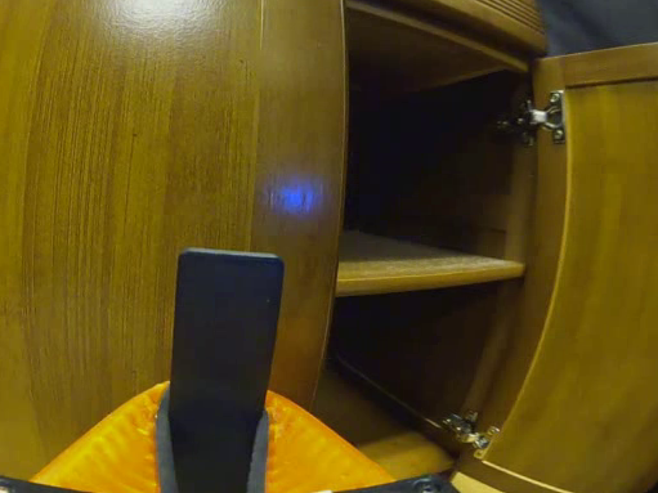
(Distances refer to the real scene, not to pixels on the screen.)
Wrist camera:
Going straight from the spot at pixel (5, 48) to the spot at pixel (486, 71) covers 16.1in.
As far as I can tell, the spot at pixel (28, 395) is 5.7in from the camera.
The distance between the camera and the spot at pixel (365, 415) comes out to 22.3in.
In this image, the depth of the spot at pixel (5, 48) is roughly 4.5in.
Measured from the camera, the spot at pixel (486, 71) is 14.5in away.
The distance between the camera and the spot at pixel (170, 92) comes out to 5.4in.
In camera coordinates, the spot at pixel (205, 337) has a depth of 4.4in.
